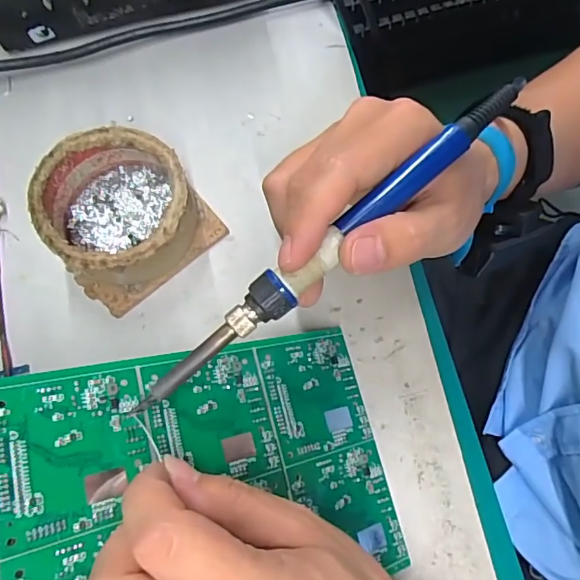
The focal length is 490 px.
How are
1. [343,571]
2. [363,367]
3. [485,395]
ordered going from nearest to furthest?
1. [343,571]
2. [363,367]
3. [485,395]

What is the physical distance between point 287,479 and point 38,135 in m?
0.27

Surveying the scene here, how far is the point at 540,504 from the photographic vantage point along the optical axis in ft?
1.39

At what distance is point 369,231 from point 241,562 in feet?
0.41

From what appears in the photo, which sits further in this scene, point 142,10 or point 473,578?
point 142,10

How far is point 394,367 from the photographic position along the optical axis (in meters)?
0.28

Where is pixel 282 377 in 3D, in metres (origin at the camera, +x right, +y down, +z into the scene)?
(-0.004, 0.046, 0.256)

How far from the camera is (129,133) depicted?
0.923 feet

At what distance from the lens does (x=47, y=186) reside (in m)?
0.28

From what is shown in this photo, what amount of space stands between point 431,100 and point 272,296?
0.56 meters

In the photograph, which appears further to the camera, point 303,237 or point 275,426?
point 275,426

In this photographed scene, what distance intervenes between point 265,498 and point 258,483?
34 mm

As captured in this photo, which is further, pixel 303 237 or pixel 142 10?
pixel 142 10

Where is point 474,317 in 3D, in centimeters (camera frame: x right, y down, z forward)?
(17.0, 2.5, 45.2)

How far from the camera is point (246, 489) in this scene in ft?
0.64

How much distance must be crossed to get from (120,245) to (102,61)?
133 millimetres

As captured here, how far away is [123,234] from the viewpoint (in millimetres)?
299

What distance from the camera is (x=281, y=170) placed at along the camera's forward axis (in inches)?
9.14

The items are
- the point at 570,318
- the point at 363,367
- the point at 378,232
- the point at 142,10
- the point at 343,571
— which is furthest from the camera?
the point at 570,318

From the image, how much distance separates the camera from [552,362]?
380mm

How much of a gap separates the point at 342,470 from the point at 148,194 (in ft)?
0.65

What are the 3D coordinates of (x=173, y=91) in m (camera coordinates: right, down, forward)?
(-0.077, -0.131, 0.326)

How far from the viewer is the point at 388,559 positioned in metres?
0.25
